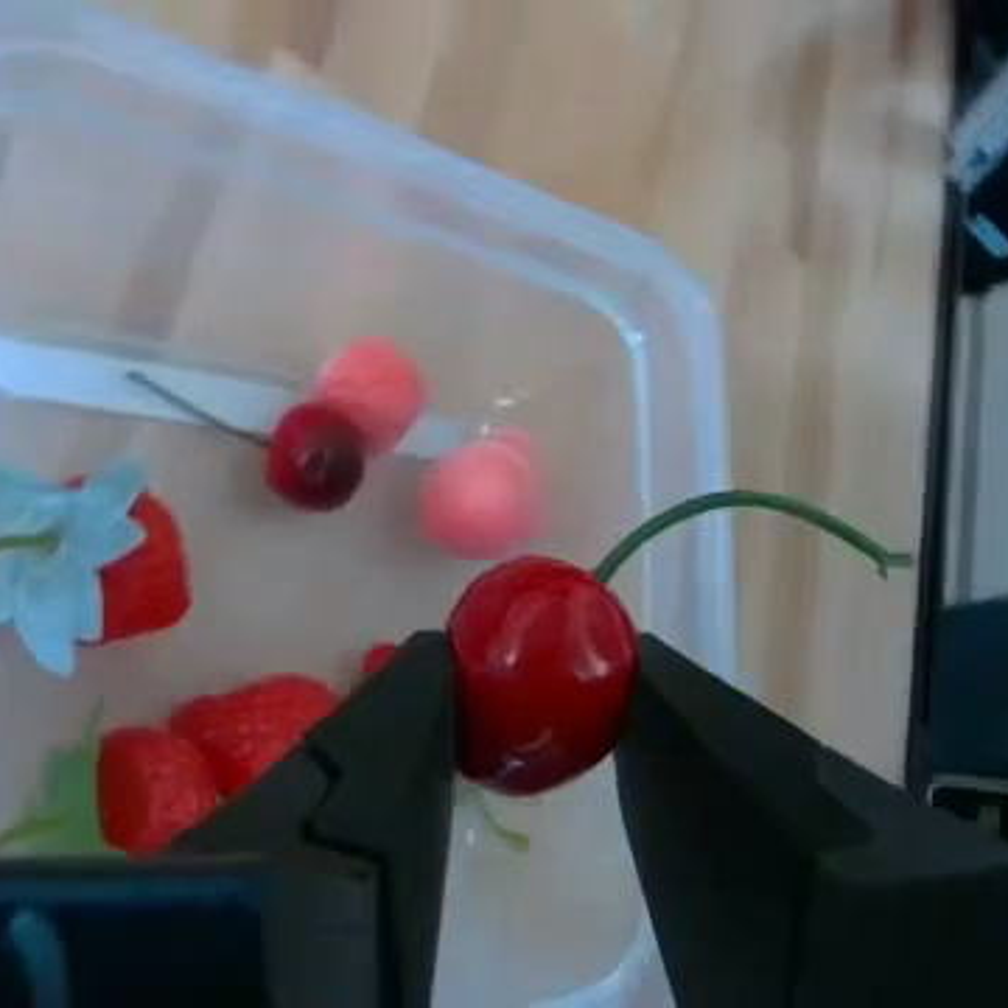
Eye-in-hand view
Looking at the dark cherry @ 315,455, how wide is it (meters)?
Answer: Approx. 0.022 meters
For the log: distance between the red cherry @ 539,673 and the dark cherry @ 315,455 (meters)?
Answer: Approx. 0.112 meters
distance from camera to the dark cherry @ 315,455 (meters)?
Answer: Approx. 0.197 meters
